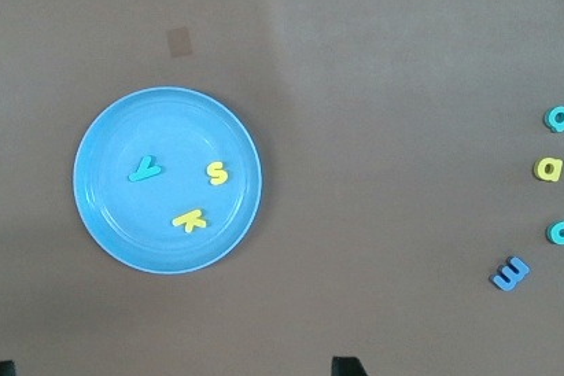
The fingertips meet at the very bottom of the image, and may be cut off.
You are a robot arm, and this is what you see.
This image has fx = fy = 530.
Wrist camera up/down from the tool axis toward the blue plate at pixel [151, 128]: up
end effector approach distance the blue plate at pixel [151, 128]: 16 inches
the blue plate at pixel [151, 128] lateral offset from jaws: left: 2 inches
